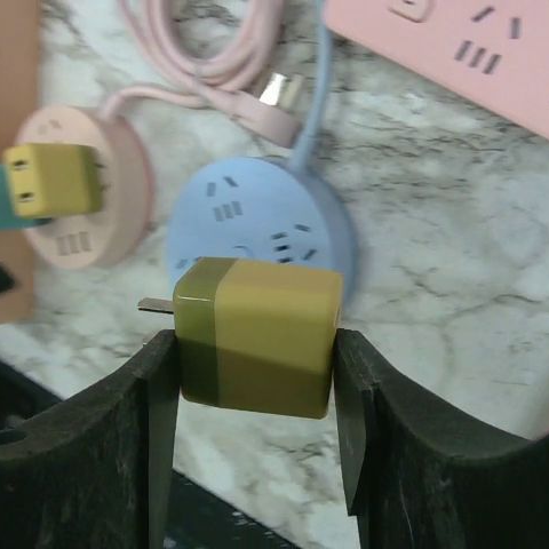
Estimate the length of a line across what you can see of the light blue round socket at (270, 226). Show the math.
True size ≈ 10.5 cm
Opposite edges: (170, 218), (355, 234)
Size in the image = √((355 − 170)² + (234 − 218)²) = 186 px
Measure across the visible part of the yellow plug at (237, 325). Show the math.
True size ≈ 4.2 cm
Opposite edges: (228, 407), (245, 259)
Size in the image = √((245 − 228)² + (407 − 259)²) = 149 px
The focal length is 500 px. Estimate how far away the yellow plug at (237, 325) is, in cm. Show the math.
Distance from the camera = focal length × true size ÷ size in the image = 500 × 4.2 ÷ 149 = 14.1 cm
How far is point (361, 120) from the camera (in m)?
0.25
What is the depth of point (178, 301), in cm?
13.2
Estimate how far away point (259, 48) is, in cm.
25.0
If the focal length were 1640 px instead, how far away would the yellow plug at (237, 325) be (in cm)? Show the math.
Distance from the camera = focal length × true size ÷ size in the image = 1640 × 4.2 ÷ 149 = 46.2 cm
